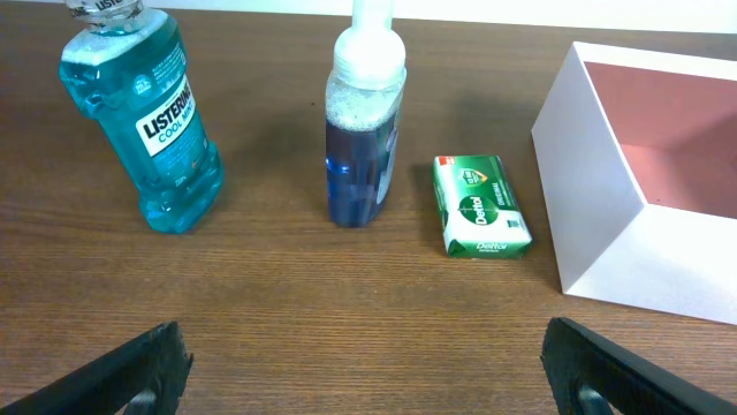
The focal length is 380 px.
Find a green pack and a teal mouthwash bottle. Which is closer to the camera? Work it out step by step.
Green pack: at (485, 229), depth ≈ 25.6 cm
Teal mouthwash bottle: at (123, 58), depth ≈ 18.4 cm
Compare the depths: 18.4 < 25.6
Answer: teal mouthwash bottle
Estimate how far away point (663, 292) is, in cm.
23.1
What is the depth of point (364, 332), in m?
0.231
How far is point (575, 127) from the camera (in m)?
0.278
